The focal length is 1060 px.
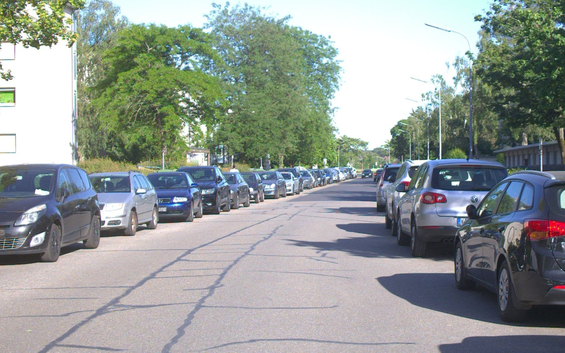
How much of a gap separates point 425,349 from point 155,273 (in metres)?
7.04

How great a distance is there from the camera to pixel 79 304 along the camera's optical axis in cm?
1230

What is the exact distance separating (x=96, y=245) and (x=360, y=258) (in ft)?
16.9

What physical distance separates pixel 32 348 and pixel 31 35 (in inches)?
844

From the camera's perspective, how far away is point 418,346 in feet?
30.6

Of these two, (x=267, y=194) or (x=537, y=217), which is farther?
(x=267, y=194)

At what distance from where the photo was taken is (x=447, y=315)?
1124 cm

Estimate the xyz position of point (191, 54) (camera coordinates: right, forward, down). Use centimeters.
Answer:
(-586, 6816, -779)

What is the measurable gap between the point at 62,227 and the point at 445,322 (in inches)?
334

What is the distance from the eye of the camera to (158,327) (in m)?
10.3

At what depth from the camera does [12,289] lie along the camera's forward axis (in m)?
14.0

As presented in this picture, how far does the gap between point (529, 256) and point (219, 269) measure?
6.93m

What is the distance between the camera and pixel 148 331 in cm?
996

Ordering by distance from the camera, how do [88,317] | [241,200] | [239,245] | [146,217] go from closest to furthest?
1. [88,317]
2. [239,245]
3. [146,217]
4. [241,200]

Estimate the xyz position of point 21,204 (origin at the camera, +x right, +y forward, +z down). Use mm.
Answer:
(-4205, 17100, 445)

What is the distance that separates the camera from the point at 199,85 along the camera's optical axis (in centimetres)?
6289

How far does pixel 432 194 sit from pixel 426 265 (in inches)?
48.7

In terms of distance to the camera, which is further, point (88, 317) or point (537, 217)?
point (88, 317)

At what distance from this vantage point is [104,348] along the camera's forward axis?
9.13m

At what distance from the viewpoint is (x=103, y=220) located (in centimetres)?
1991

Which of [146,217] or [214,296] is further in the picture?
[146,217]

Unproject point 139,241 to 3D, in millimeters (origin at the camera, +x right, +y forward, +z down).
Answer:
(-3029, 22451, 1363)

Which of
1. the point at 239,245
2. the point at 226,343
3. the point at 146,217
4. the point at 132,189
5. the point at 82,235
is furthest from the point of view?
the point at 132,189
